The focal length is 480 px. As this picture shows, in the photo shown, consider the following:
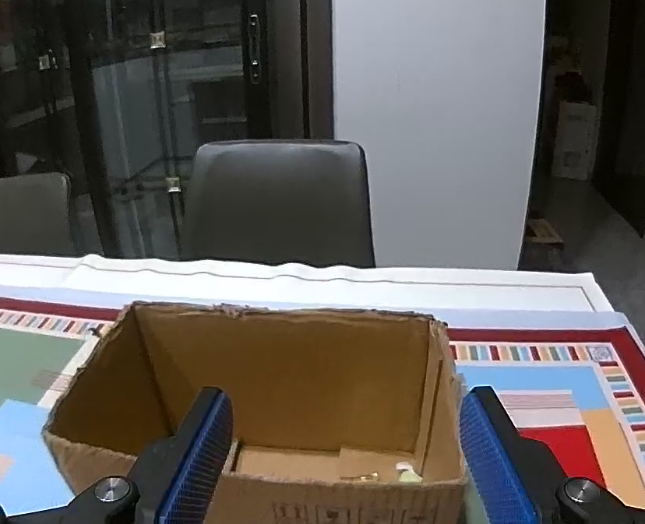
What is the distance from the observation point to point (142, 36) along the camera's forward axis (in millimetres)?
1388

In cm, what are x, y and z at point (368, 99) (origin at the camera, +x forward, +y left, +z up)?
(128.9, -12.5, 45.6)

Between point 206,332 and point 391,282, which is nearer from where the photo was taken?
point 206,332

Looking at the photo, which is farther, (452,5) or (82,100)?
(82,100)

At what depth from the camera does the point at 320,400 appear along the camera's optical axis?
367 mm

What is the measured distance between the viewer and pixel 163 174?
1630mm

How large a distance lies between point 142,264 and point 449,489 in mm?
647

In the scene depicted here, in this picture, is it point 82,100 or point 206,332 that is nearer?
point 206,332

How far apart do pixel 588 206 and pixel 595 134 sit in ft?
2.08

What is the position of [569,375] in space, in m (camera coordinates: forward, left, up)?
(0.465, -0.268, -0.124)

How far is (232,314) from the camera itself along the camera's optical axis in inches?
13.42

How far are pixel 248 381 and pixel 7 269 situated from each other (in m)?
0.64

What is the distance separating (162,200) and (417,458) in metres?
1.52

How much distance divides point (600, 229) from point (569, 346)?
2.40 m

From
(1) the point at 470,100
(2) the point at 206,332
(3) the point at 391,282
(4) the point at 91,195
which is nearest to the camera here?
(2) the point at 206,332

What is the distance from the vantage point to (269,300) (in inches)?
24.63

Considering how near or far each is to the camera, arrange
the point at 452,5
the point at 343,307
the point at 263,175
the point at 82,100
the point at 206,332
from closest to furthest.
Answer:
the point at 206,332
the point at 343,307
the point at 263,175
the point at 452,5
the point at 82,100

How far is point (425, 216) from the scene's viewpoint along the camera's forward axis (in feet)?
4.70

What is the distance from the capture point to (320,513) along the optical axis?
21.3cm

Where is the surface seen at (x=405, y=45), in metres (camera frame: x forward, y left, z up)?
(1.202, -0.220, 0.590)

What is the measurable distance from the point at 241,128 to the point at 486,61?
78.9cm

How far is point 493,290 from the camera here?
0.63 meters

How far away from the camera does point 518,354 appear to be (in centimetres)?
50.5
